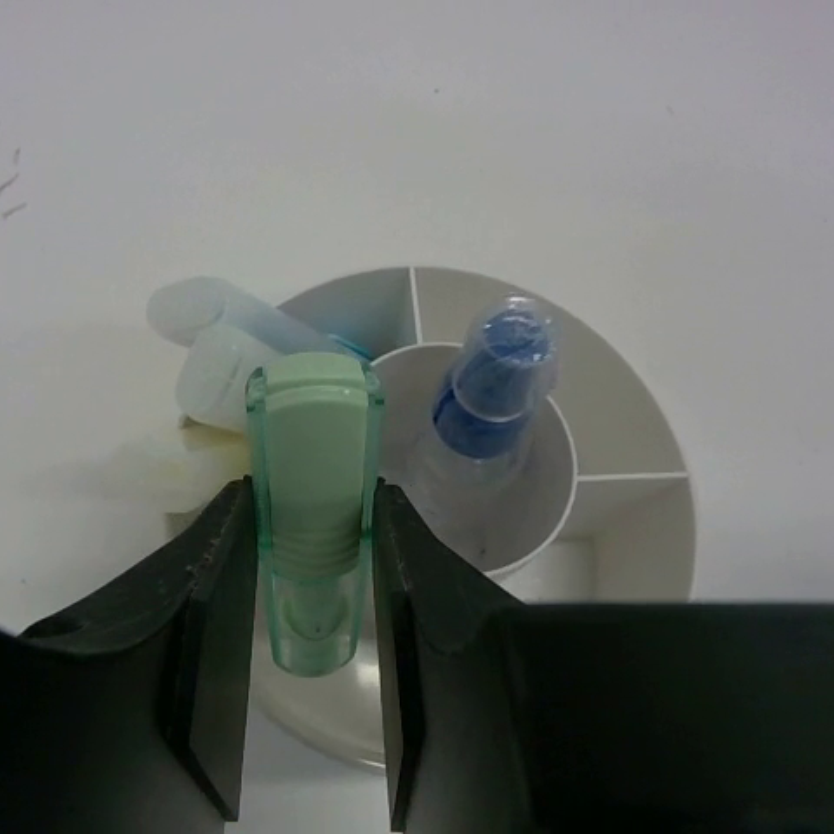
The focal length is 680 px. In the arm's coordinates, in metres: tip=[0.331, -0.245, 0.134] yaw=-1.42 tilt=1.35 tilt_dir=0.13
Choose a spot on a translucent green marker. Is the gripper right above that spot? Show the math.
Translucent green marker: pixel (315, 403)
Where the gripper would land: (316, 502)
Offset right in the image: about -0.002 m
Offset up in the image: about 0.007 m
Image right, in the arm's axes = (cos(yaw), sin(yaw)) = (cos(-1.42), sin(-1.42)) = (0.150, -0.989)
Image up, in the arm's axes = (-sin(yaw), cos(yaw)) = (0.989, 0.150)
Move = offset right * image right + offset up * image up = -0.002 * (0.150, -0.989) + 0.007 * (0.989, 0.150) = (0.007, 0.003) m
New position = tip + move = (0.331, -0.245) + (0.007, 0.003) = (0.338, -0.242) m
Length of the move = sqrt(0.007^2 + 0.003^2) = 0.008 m
Lined up (within 0.02 m)? 0.008 < 0.02, so yes
